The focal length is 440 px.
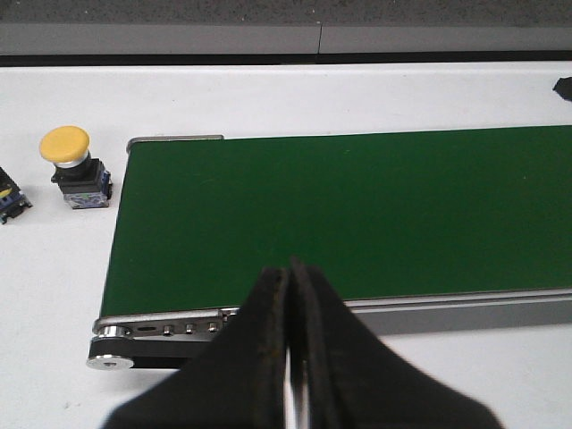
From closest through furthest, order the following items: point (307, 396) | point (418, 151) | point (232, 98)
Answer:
point (307, 396), point (418, 151), point (232, 98)

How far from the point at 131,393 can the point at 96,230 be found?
14.9 cm

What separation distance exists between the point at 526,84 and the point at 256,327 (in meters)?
0.559

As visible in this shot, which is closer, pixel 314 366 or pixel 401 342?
pixel 314 366

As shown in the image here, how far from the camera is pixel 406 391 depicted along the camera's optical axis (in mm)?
61

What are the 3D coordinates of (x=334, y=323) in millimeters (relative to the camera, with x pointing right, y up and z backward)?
(9, -24, -82)

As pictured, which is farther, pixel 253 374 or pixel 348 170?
pixel 348 170

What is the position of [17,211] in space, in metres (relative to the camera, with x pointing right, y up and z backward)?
(-0.244, -0.015, -0.401)

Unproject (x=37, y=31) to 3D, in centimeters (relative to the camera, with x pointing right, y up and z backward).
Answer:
(-28.2, 18.4, -49.8)

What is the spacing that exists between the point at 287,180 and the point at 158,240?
0.353ft

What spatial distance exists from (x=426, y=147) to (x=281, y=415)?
1.096 feet

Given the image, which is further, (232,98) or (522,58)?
(522,58)

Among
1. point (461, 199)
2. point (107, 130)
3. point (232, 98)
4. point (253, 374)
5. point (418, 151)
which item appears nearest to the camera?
point (253, 374)

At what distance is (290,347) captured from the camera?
0.107m

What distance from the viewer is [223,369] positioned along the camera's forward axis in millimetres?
67

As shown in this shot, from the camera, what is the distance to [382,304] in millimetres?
294

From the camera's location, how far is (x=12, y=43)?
511 mm

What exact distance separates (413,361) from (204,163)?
0.224 metres

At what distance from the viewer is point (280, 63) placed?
0.544 m

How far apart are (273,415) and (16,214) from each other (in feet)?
1.369

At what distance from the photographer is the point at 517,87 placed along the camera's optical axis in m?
0.527

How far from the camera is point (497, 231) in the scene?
0.324 m

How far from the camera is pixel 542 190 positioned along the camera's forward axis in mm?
348
